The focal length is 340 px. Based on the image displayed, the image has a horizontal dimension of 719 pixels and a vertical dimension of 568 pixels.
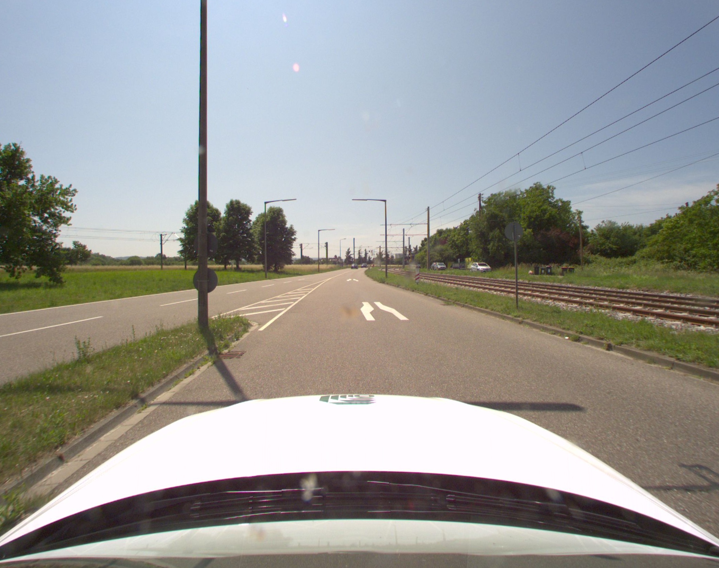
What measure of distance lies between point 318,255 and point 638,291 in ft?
186

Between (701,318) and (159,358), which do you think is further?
(701,318)

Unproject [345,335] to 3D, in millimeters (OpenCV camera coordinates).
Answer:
(-328, 1154, 7781)

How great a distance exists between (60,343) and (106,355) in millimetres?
2652

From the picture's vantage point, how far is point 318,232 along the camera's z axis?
67619mm

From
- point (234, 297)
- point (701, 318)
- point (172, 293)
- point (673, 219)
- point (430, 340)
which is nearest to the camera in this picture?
point (430, 340)

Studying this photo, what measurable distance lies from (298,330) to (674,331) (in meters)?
7.54

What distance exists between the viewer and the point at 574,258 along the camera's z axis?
1755 inches

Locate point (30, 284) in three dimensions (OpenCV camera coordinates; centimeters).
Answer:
(-2267, 4, 2199)

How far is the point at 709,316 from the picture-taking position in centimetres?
882

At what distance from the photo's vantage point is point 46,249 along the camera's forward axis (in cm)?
2308

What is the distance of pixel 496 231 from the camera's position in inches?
1868

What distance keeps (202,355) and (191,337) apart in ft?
3.36

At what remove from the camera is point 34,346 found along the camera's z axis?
6482mm

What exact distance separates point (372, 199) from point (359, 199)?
1431 mm

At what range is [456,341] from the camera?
7.13m

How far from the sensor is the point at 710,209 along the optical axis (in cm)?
2800

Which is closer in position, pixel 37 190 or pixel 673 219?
pixel 37 190

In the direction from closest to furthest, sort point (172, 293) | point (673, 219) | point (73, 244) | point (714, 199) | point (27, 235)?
1. point (172, 293)
2. point (27, 235)
3. point (714, 199)
4. point (673, 219)
5. point (73, 244)

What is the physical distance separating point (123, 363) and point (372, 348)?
408 centimetres

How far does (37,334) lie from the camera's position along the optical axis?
7562mm

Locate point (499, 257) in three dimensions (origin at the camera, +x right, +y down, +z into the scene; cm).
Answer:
(1874, -368, 4614)

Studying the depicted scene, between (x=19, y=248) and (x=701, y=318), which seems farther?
(x=19, y=248)
